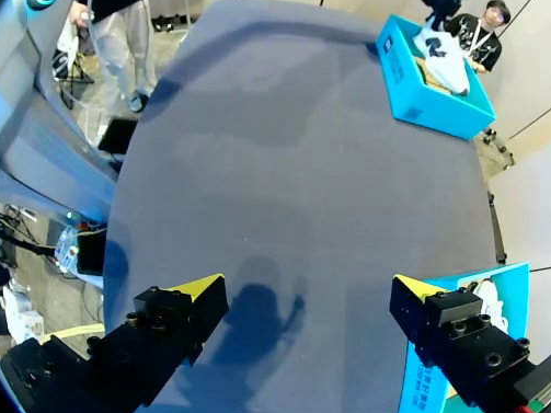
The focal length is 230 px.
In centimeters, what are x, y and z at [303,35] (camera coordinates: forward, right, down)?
(58.8, 7.1, -54.6)

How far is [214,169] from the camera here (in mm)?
448

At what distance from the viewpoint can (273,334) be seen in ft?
1.216

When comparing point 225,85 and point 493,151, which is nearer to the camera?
point 225,85

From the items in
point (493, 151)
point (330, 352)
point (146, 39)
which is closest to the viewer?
point (330, 352)

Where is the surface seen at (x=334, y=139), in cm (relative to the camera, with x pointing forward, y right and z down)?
(48.1, 12.8, -14.8)

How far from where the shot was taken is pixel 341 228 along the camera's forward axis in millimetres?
429

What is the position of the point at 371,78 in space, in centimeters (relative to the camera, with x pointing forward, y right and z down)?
(54.9, 26.8, -37.2)

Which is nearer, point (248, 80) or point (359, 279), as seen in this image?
point (359, 279)

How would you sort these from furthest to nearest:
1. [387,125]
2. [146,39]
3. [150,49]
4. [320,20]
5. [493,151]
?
[493,151], [150,49], [146,39], [320,20], [387,125]

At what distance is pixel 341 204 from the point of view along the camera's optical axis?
1.450 feet

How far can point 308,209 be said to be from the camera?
1.429 ft

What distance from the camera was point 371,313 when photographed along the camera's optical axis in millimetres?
385

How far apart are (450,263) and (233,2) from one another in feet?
3.776

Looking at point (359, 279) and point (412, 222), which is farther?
point (412, 222)

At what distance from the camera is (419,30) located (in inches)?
19.42

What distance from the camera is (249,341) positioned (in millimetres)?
365

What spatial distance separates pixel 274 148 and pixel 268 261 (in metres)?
0.226

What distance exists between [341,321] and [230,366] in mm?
226

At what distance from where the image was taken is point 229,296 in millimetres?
386

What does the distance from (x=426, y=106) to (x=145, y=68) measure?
1569 mm

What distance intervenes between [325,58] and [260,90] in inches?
9.36

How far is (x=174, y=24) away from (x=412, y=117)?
2.500 m
